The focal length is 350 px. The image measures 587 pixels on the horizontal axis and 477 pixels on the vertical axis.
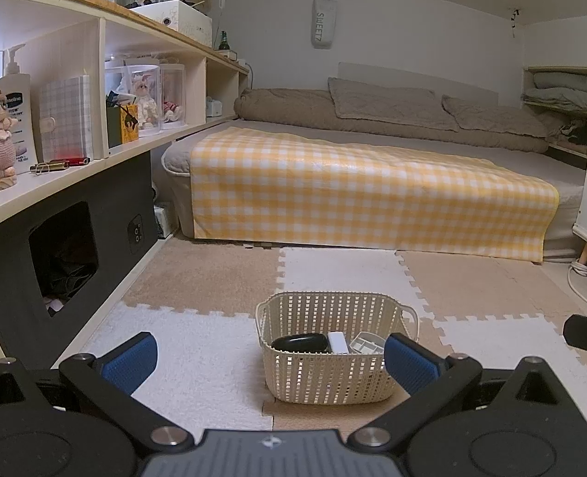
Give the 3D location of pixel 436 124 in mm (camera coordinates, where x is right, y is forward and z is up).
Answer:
(816, 1765, 647)

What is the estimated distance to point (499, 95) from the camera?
199.9 cm

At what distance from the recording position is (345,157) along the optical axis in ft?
2.51

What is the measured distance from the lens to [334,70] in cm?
199.6

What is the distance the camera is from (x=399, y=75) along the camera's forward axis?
199.8 centimetres

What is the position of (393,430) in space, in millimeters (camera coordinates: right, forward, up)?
(21, 60, -39)

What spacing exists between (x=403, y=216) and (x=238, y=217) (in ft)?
1.29

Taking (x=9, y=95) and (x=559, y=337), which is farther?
(x=559, y=337)

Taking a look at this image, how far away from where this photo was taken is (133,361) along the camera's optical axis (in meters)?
0.11

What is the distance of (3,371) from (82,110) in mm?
526

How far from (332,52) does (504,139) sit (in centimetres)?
119.0

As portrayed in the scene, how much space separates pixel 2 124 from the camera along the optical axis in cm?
33.8

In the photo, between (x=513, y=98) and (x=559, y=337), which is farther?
(x=513, y=98)

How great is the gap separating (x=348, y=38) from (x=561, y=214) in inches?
66.50

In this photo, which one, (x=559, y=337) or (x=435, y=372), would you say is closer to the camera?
(x=435, y=372)

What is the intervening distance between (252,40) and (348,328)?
2.00 m

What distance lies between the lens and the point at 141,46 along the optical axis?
2.337 ft

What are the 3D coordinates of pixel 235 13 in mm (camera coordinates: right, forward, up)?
(-343, 1839, 1444)

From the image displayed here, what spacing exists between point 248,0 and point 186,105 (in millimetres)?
1298

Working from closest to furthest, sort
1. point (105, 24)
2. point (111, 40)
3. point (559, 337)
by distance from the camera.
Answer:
1. point (105, 24)
2. point (559, 337)
3. point (111, 40)

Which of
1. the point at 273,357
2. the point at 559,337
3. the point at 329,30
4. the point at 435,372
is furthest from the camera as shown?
the point at 329,30

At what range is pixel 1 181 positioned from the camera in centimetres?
34.6

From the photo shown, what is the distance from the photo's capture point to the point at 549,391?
67 mm
